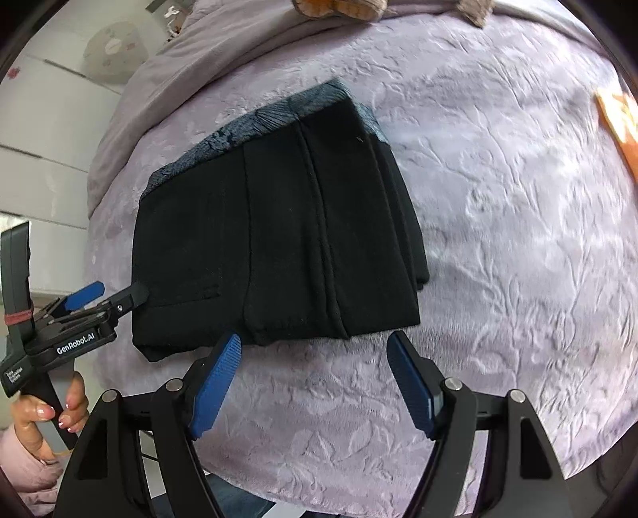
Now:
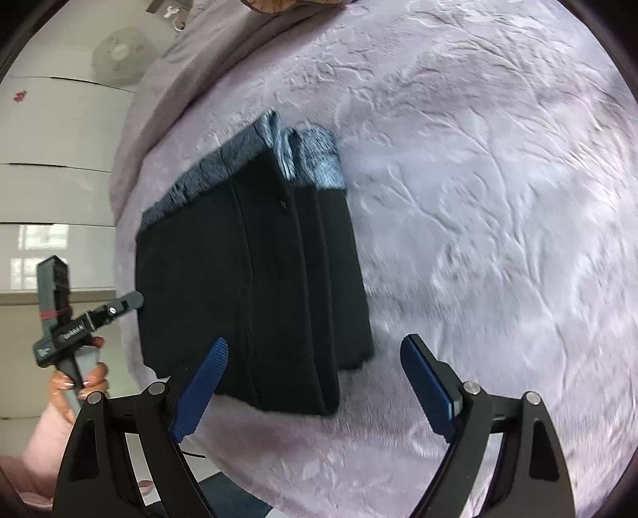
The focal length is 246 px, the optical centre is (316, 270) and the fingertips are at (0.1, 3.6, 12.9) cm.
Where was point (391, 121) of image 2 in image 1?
[418, 108]
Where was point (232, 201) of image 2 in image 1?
[296, 141]
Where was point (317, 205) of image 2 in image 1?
[381, 150]
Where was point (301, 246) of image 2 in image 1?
[379, 172]
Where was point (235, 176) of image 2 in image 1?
[302, 120]
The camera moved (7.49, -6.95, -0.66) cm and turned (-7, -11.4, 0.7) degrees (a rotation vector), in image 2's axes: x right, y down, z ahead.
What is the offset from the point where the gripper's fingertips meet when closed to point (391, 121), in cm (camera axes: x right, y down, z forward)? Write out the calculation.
Match in image 1: (418, 108)
Lens distortion: too large to triangulate
Estimated depth ≈ 14.7 cm
Right of the camera ≈ 5.4 cm
Down from the camera ≈ -10.7 cm
Offset = (right, down, depth) - fingertips = (5.4, -10.7, 14.7) - (0.1, 3.6, 12.9) = (5.3, -14.3, 1.8) cm
Would the fingertips close on that exact spot? no
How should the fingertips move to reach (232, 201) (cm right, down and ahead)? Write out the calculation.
Match in image 1: (296, 141)
Lens distortion: large, but it mostly cancels out here
Without the rotation = (296, 141) rotated by (7, 11.4, -0.7) degrees = (344, 99)
Disparity in x = 344 - 232 = 112 px
Pixels from centre = 344 - 316 = 28 px
Depth = (focal length * move right - pixels from centre * move ahead) / disparity = (246 * 7.49 - 28 * (-0.66)) / 112 = (1842.54 - (-18.48)) / 112 = 1861.02 / 112 = 16.6 cm
Right of the camera ≈ -6.1 cm
Down from the camera ≈ -5.1 cm
Offset = (right, down, depth) - fingertips = (-6.1, -5.1, 16.6) - (0.1, 3.6, 12.9) = (-6.2, -8.7, 3.7) cm
Would the fingertips close on that exact spot? no
